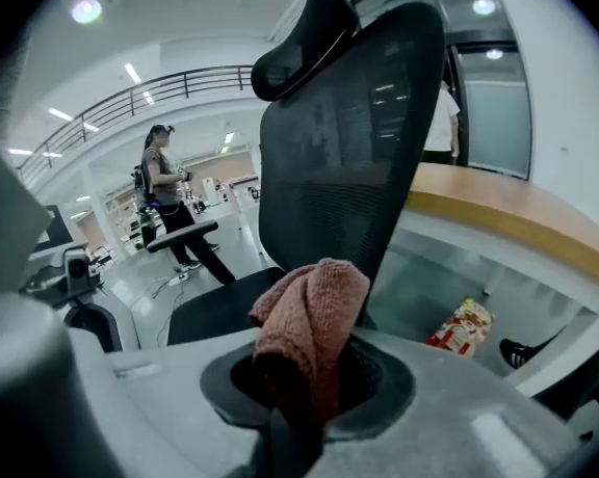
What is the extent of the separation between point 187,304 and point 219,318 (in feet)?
0.579

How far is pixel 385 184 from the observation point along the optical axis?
13.8cm

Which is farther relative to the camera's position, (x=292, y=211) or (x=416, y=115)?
(x=292, y=211)

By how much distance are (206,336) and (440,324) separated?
1.070 m

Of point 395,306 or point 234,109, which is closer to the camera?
point 395,306

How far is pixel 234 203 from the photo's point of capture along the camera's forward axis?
1621 mm

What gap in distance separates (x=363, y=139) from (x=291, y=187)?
179 mm

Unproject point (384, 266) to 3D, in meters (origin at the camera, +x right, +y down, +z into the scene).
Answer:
(0.652, 0.210, 1.104)

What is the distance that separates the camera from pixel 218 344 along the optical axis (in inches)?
2.58

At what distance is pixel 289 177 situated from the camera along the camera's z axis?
0.311 m

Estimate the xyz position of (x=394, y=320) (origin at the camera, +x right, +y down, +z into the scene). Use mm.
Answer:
(517, 446, 712)

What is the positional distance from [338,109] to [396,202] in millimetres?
147

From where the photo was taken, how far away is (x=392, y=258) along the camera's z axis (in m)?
1.167

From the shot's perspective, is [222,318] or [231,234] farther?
[231,234]

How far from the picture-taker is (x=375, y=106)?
0.127 meters

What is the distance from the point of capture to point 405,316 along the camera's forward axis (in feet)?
2.348

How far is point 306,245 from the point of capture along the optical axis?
285 millimetres
